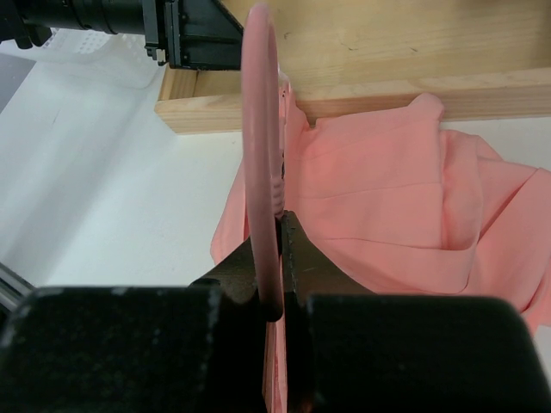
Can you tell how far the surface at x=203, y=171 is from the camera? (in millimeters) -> 407 mm from the camera.
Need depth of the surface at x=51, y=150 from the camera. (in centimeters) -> 50 cm.
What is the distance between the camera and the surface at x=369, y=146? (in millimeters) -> The depth is 284 mm.
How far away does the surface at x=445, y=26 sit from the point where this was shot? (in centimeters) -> Approximately 38 cm.
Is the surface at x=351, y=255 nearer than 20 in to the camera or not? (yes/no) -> Yes.
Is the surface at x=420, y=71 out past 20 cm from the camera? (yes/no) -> Yes.
